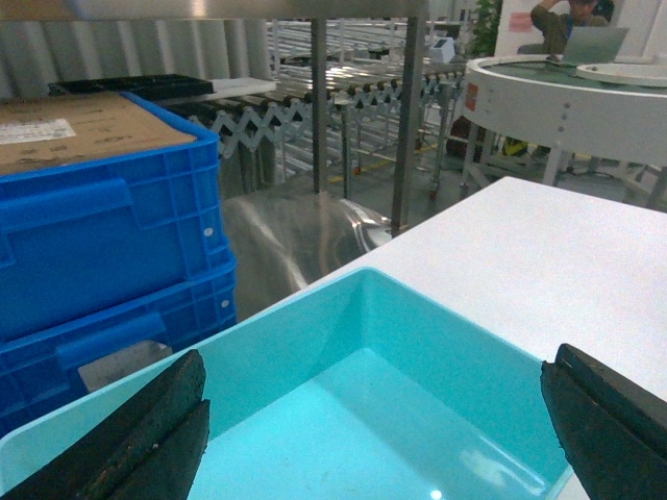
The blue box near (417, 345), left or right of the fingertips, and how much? Right by 0.063 metres.
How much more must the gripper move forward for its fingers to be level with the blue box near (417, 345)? 0.230 metres.
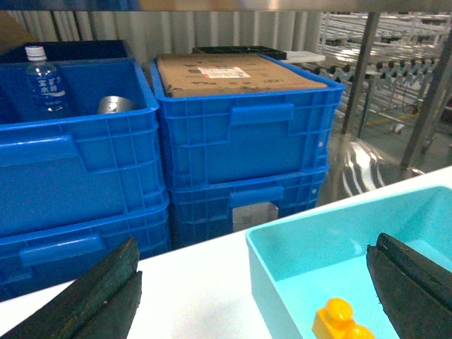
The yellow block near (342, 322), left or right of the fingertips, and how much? Right by 0.100 metres.
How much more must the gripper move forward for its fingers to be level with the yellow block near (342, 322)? 0.093 metres.
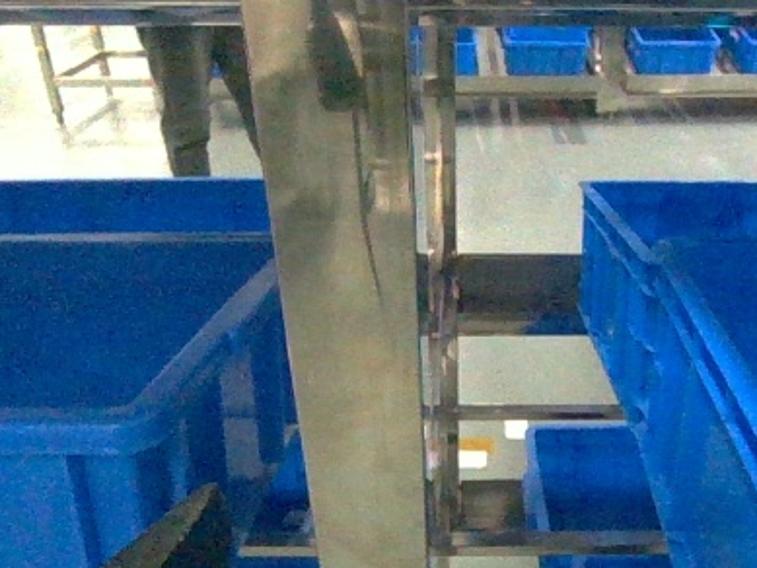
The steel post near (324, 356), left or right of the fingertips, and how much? Left by 0.055 metres.
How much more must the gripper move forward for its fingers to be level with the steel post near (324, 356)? 0.112 metres.
